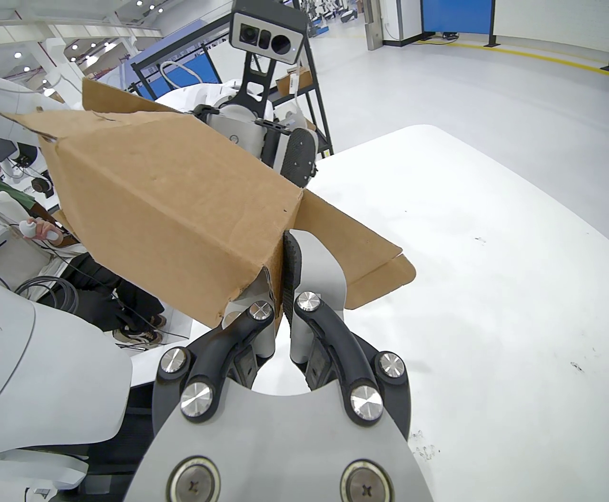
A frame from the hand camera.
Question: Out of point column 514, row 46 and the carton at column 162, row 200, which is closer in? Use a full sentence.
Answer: Measured from the camera, the closer of point column 514, row 46 and the carton at column 162, row 200 is the carton at column 162, row 200.

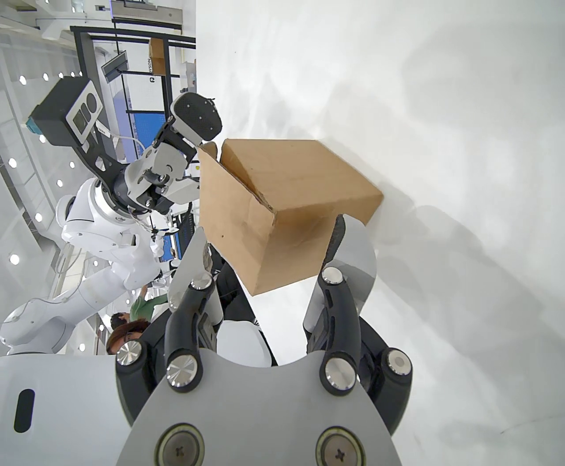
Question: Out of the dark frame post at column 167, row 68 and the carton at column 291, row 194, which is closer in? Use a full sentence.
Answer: Measured from the camera, the closer of the dark frame post at column 167, row 68 and the carton at column 291, row 194 is the carton.

